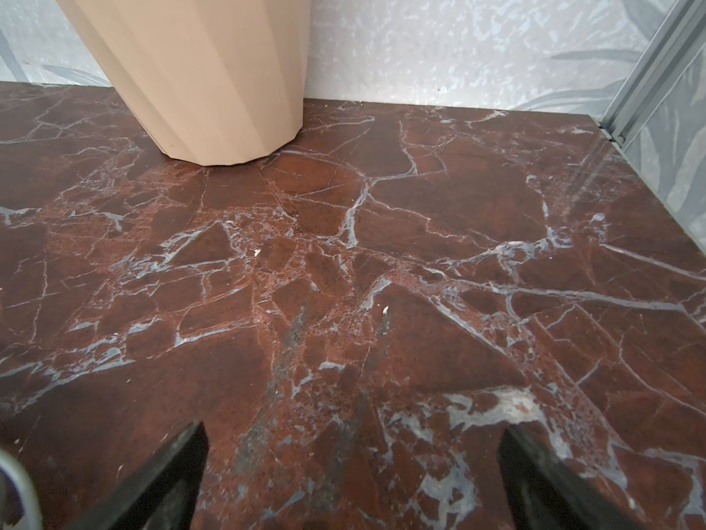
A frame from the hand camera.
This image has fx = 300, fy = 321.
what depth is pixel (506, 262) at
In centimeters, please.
~22.3 centimeters
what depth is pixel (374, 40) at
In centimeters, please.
~36.2 centimeters
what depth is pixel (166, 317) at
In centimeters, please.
~18.6 centimeters
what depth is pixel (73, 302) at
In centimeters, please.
~19.0 centimeters
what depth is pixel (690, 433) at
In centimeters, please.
~15.7 centimeters
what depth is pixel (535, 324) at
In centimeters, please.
~19.2 centimeters
